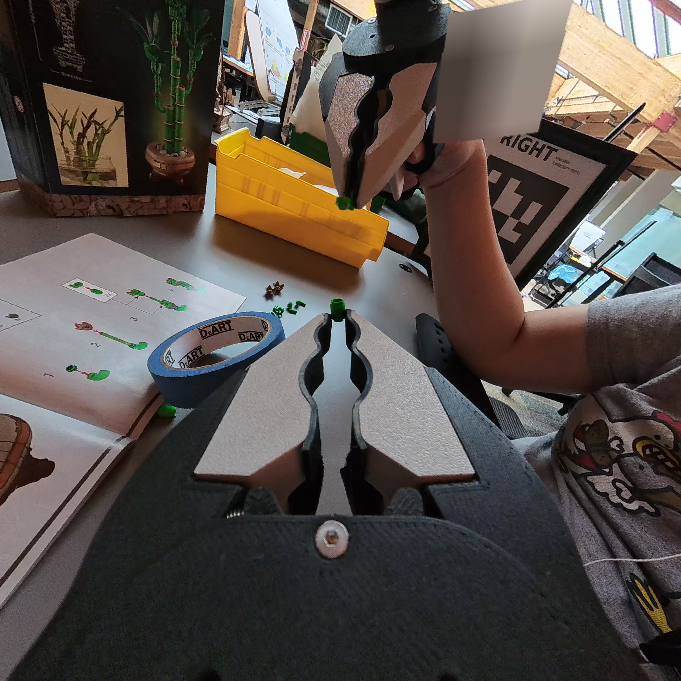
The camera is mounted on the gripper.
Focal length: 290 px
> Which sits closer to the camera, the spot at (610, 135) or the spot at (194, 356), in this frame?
The spot at (194, 356)
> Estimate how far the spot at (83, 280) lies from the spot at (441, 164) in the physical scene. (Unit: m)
0.336 m
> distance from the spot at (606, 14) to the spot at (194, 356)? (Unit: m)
7.649 m
